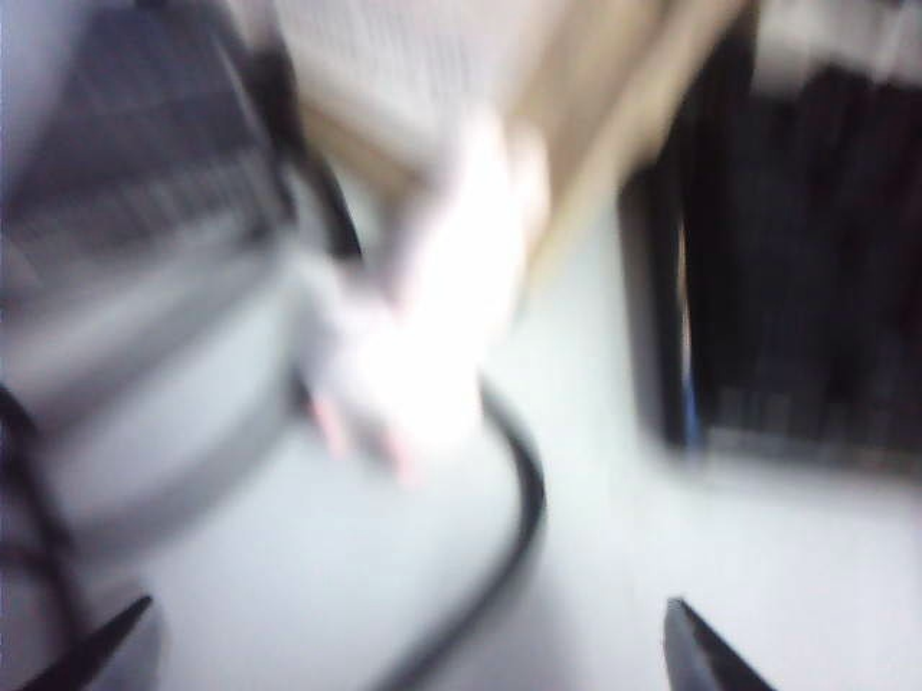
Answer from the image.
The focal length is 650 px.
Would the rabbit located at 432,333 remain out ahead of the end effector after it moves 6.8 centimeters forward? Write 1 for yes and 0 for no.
0

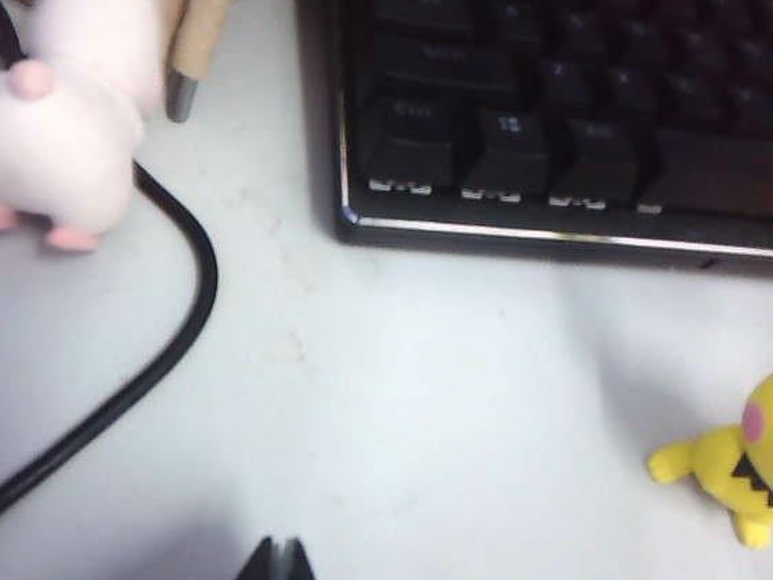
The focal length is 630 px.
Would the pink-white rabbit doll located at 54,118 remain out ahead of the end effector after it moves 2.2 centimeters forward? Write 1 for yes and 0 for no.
1

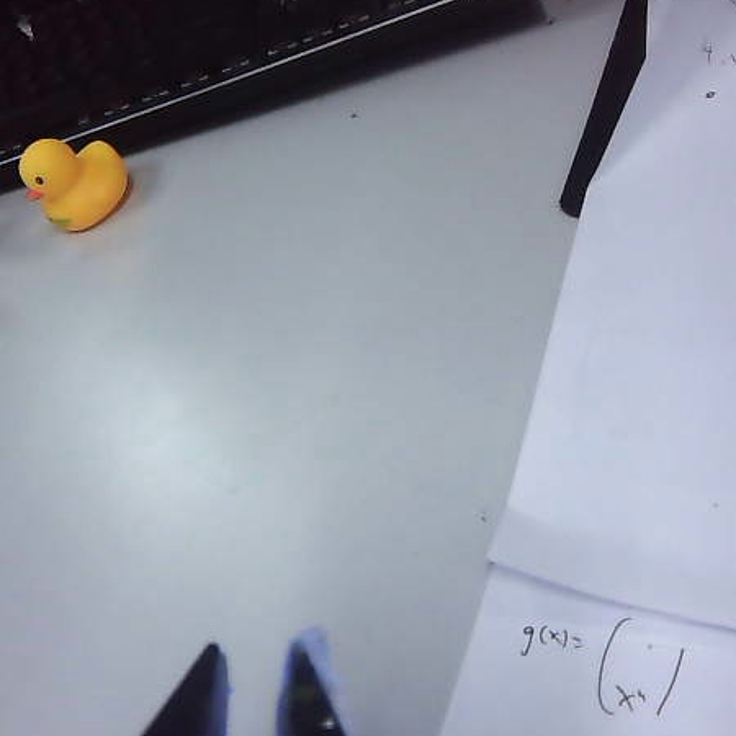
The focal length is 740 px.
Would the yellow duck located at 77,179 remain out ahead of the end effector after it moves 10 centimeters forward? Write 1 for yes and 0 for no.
1

